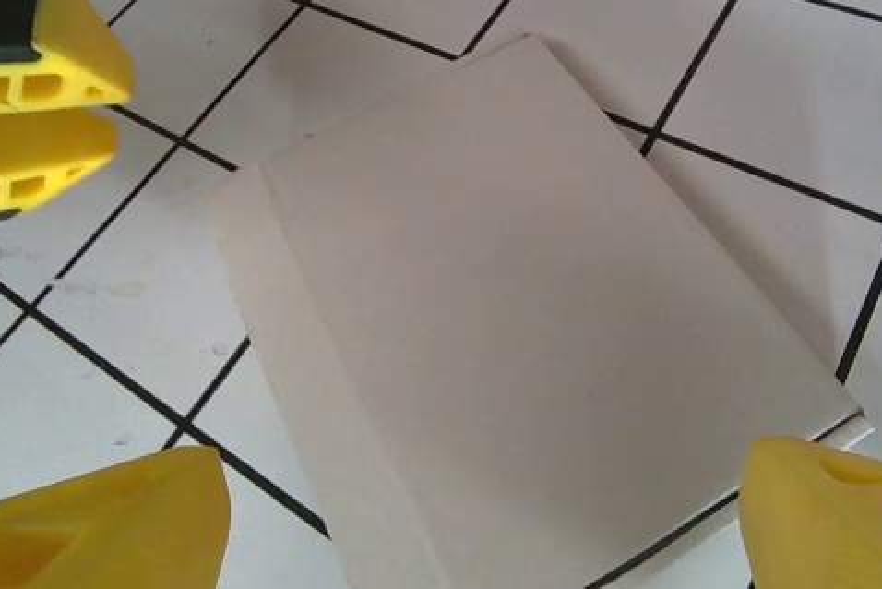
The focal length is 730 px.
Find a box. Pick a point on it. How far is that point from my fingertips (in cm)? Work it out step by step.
Where the fingertips would meet: at (480, 481), depth: about 9.3 cm
Box: at (539, 336), depth: about 26.2 cm
Forward = object depth - fingertip depth = 26.2 - 9.3 = 16.9 cm
Right of the fingertips: about 2.5 cm
Down from the fingertips: about 1.0 cm
Total distance = sqrt(forward^2 + right^2 + down^2) = sqrt(16.9^2 + 2.5^2 + 1.0^2) = 17.1 cm
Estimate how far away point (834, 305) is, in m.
0.262
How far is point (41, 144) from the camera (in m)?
0.225
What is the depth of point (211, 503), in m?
0.090
